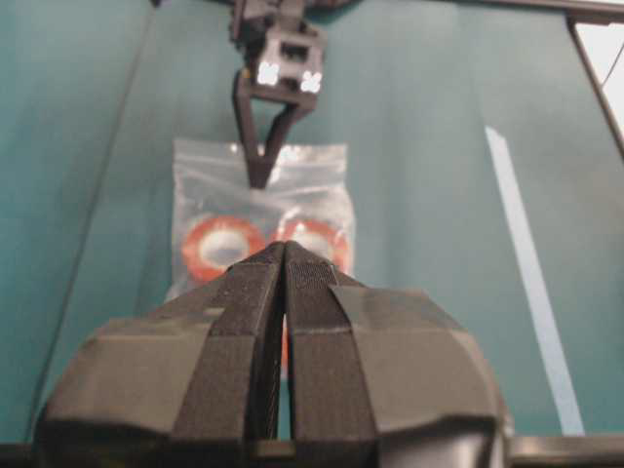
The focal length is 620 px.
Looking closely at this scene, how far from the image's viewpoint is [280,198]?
19.20 inches

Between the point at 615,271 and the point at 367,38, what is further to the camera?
the point at 367,38

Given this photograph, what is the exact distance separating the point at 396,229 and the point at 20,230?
0.28 m

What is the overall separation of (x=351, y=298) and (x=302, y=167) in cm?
41.6

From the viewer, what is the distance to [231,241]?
17.37 inches

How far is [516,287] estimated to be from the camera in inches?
18.04

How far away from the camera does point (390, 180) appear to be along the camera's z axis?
518 millimetres

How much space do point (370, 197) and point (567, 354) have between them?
187mm

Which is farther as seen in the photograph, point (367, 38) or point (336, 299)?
point (367, 38)

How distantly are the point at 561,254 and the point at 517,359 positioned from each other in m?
0.11

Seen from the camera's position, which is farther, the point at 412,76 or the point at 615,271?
the point at 412,76

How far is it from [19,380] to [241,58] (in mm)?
364

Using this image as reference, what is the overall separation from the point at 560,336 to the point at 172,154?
1.086 feet

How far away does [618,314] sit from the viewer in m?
0.45

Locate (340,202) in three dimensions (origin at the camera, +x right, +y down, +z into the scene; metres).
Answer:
(0.032, -0.022, 0.491)

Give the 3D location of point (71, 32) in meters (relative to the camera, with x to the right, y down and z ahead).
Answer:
(-0.228, -0.196, 0.615)

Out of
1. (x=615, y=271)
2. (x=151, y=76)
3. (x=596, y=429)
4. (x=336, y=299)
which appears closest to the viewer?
(x=336, y=299)

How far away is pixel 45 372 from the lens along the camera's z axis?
389mm

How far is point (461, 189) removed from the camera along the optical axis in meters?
0.52

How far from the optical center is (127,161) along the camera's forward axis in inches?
20.04

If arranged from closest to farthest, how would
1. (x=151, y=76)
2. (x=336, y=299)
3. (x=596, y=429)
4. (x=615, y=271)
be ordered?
(x=336, y=299)
(x=596, y=429)
(x=615, y=271)
(x=151, y=76)

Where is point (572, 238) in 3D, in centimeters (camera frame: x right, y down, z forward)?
(21.7, 0.7, 49.3)

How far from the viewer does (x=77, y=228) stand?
18.20 inches
